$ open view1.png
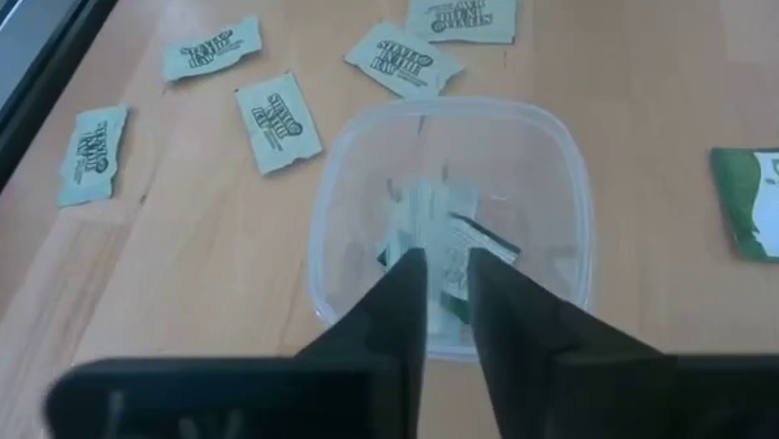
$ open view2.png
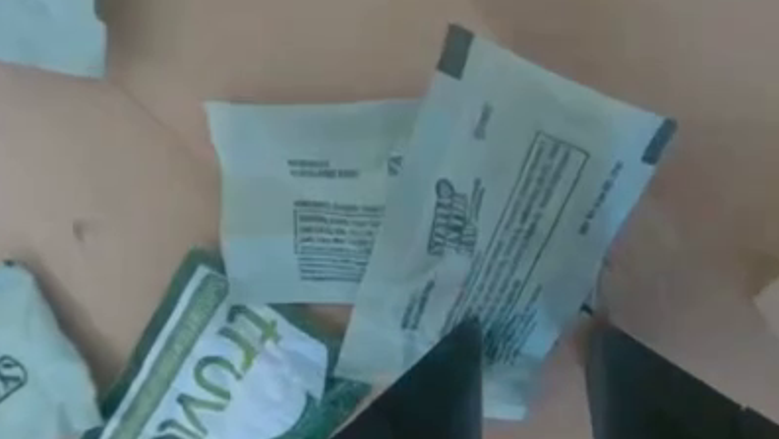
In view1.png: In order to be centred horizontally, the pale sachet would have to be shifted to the right.
